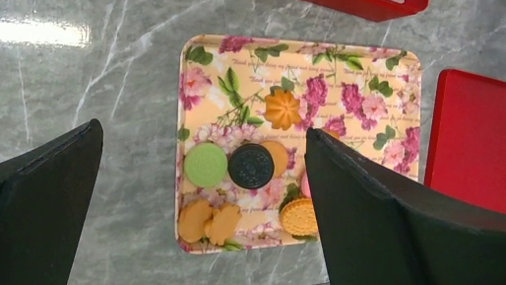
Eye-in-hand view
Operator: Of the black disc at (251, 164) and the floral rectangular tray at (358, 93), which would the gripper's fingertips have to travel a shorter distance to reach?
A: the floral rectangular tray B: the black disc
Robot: B
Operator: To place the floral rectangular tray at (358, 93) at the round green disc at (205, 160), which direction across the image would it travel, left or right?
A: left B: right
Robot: A
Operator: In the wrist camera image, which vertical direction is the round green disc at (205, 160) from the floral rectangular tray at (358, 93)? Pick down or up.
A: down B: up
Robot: A
